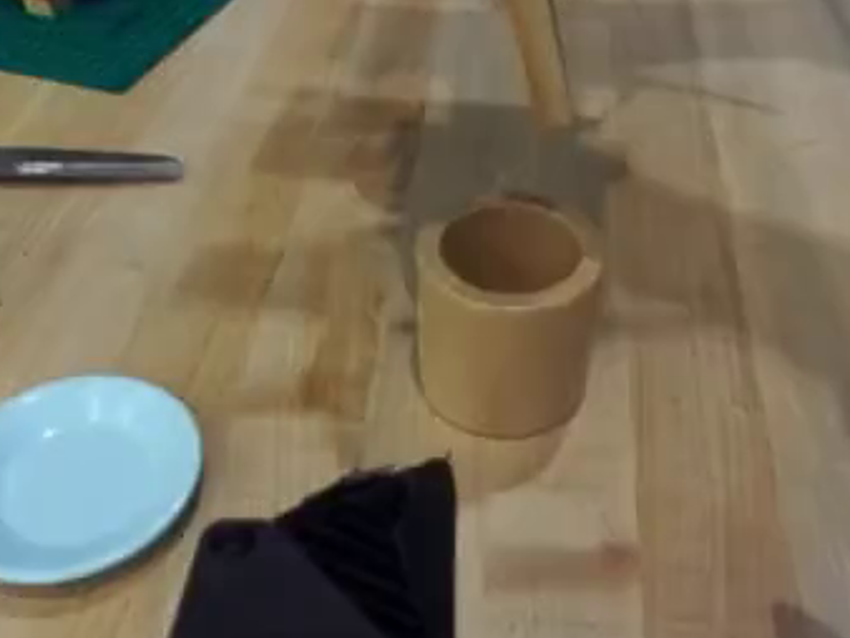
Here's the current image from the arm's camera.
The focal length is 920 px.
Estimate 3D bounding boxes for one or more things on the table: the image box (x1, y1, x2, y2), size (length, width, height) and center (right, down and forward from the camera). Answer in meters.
1. wooden cup: [417, 198, 604, 440], [0.056, 0.055, 0.056], [0.024, 0.002, 0.300] m

